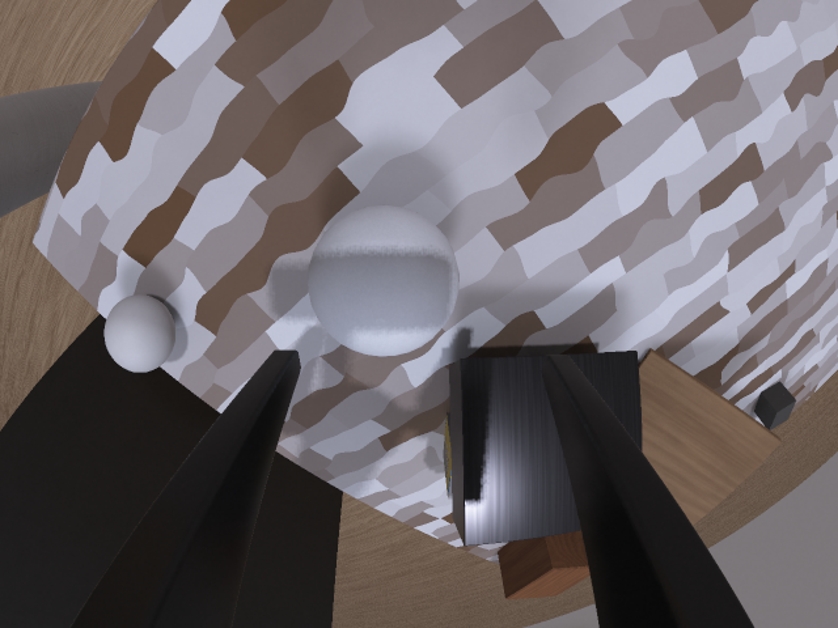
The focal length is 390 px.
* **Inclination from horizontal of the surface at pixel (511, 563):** 90°
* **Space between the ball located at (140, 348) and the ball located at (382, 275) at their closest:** 8.4 cm
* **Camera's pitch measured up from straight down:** 32°
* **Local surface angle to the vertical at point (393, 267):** 54°
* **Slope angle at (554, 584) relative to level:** 0°
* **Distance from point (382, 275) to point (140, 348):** 12.6 cm
